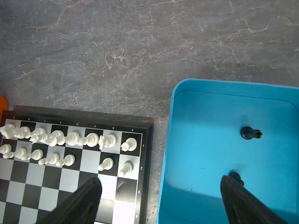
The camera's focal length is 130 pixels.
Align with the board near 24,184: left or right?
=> left
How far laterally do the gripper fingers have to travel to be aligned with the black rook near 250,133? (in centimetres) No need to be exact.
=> 12 cm right
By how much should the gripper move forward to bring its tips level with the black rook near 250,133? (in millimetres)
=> 76 mm
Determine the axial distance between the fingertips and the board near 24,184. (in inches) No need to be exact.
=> 3 in
